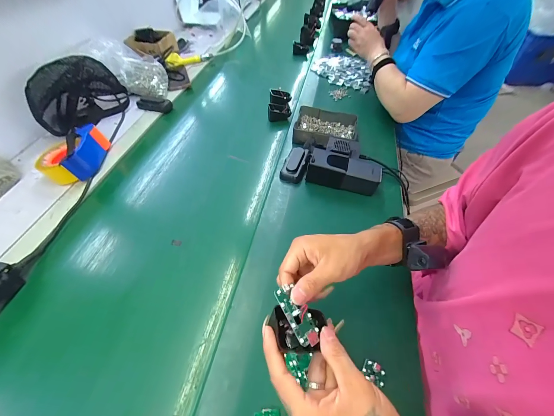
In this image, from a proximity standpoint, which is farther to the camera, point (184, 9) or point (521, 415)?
point (184, 9)

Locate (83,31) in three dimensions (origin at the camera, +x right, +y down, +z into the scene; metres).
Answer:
(-1.041, -0.951, 1.283)

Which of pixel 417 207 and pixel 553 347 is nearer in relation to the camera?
pixel 553 347

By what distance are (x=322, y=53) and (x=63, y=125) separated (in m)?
1.058

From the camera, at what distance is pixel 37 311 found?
564 millimetres

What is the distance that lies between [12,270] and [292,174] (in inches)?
21.25

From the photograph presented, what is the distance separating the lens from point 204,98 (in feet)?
4.269

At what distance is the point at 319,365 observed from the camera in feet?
0.816

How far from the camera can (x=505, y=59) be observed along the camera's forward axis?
57.4 cm

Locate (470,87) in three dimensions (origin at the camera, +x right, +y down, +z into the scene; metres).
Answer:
(0.505, -0.315, 0.620)

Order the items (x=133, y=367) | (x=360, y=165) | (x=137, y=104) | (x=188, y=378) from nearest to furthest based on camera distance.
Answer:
(x=188, y=378), (x=360, y=165), (x=133, y=367), (x=137, y=104)

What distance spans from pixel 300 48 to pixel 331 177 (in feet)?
2.459

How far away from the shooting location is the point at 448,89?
1.935 feet

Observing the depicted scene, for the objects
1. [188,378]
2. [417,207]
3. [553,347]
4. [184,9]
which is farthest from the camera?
[184,9]

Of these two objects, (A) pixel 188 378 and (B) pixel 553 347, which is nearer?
(B) pixel 553 347

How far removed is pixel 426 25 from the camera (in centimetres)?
63.2

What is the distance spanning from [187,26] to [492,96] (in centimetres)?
134.0

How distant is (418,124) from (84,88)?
3.390ft

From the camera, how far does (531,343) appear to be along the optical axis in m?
0.195

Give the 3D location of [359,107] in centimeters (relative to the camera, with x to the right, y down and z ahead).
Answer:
(27.5, -33.5, 79.1)

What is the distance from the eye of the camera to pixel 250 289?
1.347ft

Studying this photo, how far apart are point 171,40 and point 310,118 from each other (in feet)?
2.255

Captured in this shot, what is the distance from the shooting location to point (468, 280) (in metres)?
0.267
